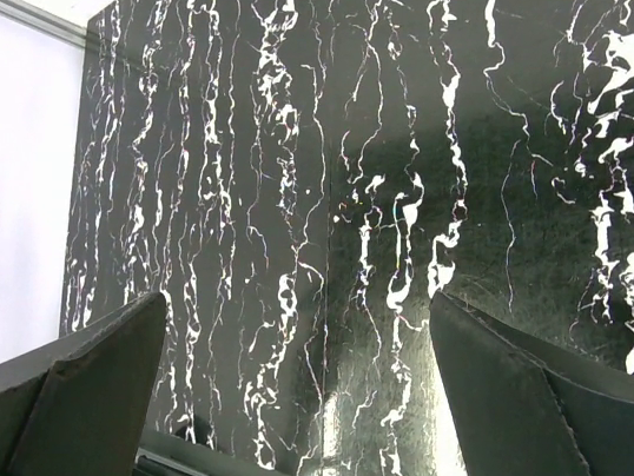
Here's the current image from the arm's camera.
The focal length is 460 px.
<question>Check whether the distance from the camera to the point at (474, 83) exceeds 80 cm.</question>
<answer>Nope</answer>
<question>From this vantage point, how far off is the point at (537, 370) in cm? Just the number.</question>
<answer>8.4</answer>
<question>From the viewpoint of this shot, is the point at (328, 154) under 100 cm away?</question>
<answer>Yep</answer>
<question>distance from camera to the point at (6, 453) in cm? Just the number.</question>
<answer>6.8</answer>
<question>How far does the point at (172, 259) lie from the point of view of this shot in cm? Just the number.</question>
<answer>61.7</answer>
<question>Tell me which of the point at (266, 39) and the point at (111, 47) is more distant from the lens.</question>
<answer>point at (111, 47)</answer>
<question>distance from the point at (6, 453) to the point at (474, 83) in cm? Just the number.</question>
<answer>40.3</answer>
